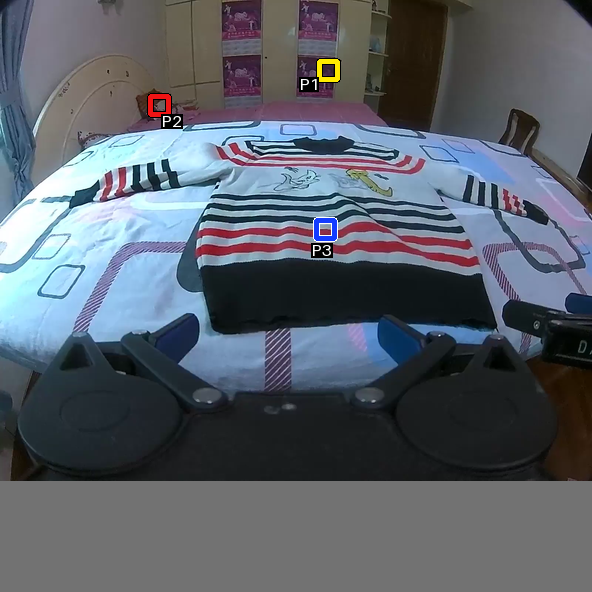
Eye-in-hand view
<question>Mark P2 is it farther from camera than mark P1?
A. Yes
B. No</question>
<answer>B.</answer>
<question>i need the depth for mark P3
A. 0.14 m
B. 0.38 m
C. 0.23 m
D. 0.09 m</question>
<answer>B.</answer>
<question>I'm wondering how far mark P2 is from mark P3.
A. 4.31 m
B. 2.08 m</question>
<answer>B.</answer>
